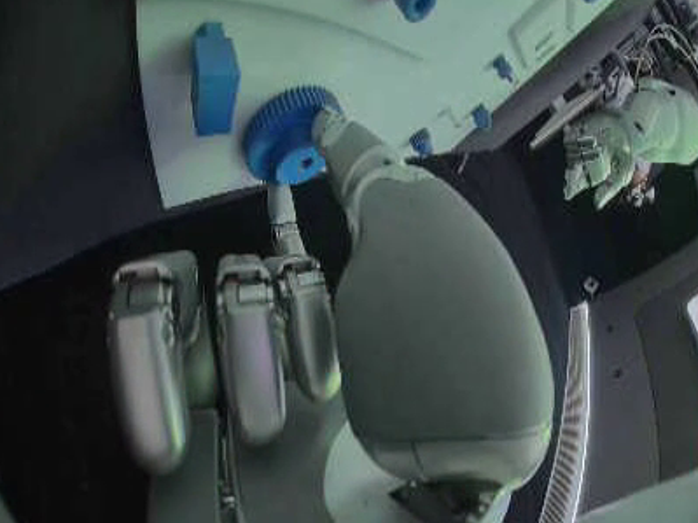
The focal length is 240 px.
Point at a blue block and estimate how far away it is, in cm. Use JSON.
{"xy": [214, 88], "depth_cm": 5.6}
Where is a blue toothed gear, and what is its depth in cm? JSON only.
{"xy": [279, 146], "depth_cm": 11.8}
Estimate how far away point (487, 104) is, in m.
0.258
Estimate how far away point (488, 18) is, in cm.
11.6
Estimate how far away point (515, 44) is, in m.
0.153
